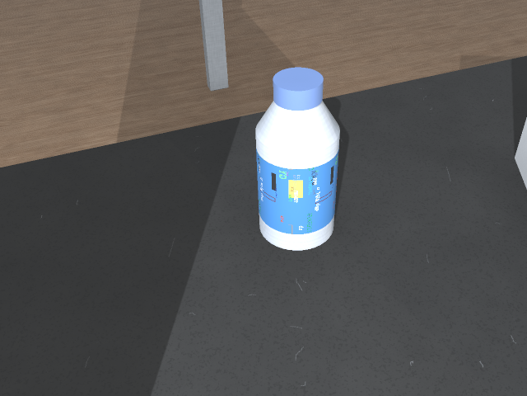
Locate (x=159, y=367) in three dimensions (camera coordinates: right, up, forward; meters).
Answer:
(-0.059, -0.096, 0.325)

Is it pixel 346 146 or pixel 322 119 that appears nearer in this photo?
pixel 322 119

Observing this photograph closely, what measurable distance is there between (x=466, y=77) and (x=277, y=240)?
308 millimetres

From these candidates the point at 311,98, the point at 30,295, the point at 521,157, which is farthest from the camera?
the point at 521,157

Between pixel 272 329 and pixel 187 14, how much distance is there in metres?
2.38

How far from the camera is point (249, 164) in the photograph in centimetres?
47.5

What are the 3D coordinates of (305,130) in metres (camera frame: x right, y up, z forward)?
(0.025, 0.040, 0.343)

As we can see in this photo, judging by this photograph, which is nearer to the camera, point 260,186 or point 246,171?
point 260,186

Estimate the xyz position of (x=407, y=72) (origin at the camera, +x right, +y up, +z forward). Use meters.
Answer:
(0.511, 0.447, 2.047)

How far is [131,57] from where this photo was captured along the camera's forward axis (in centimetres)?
220.5

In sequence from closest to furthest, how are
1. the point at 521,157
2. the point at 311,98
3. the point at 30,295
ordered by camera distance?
the point at 311,98 → the point at 30,295 → the point at 521,157

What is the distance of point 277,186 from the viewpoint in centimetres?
36.5

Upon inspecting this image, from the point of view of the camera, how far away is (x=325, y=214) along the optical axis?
38.4 centimetres

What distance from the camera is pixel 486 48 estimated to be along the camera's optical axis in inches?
85.77

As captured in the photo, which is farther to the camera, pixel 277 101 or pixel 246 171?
pixel 246 171

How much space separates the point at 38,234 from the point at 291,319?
19.7 centimetres

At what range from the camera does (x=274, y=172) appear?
35.9 centimetres

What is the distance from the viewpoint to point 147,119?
1.85m

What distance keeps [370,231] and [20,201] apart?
26.7 centimetres

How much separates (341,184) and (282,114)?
124 millimetres

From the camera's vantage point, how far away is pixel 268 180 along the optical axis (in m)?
0.37

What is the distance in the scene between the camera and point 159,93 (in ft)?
6.48

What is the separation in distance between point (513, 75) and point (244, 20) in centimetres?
200.6
